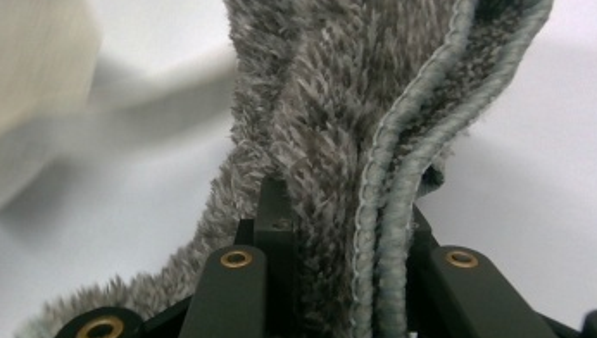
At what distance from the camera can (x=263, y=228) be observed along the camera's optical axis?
79 millimetres

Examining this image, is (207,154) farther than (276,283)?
Yes

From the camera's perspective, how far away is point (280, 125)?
3.67 inches

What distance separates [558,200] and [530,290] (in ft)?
0.100

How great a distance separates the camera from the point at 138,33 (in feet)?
0.682

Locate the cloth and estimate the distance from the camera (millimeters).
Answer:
[337, 81], 89 millimeters

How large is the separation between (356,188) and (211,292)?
0.124 ft

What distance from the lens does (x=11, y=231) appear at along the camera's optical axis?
0.173m

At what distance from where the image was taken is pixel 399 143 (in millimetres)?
79

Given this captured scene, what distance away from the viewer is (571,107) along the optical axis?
0.130 metres

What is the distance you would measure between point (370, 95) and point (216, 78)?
11.0cm

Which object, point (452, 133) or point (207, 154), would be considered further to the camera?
point (207, 154)

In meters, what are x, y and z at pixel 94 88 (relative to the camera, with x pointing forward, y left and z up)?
(0.199, 0.109, 0.043)

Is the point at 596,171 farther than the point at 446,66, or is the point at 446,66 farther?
the point at 596,171

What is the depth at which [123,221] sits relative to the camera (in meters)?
0.160

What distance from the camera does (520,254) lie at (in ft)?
0.375

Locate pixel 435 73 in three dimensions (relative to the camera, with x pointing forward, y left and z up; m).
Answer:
(0.078, -0.028, 0.020)
